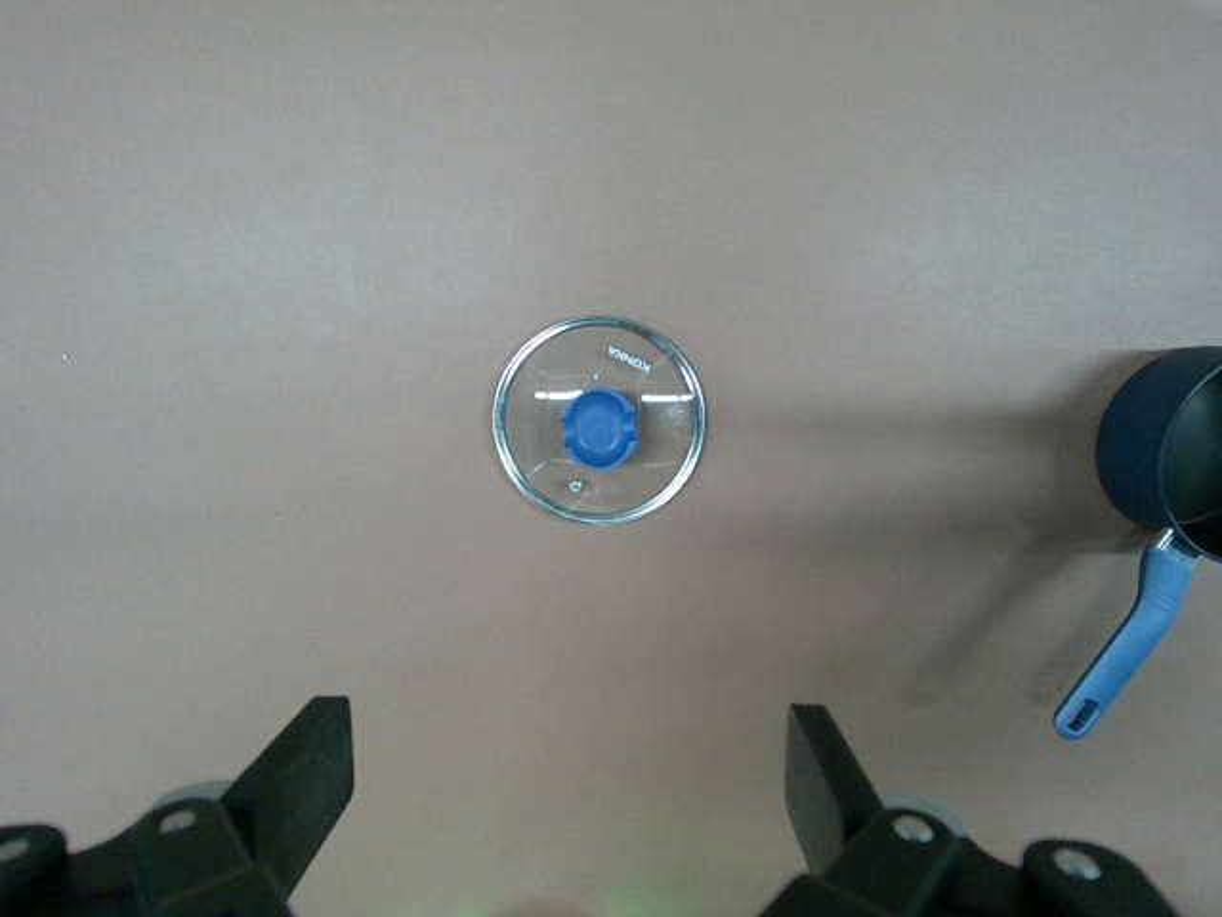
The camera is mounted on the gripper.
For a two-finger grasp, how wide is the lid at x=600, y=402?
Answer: Looks like 6.8 in.
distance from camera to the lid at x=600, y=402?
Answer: Close to 21.8 in.
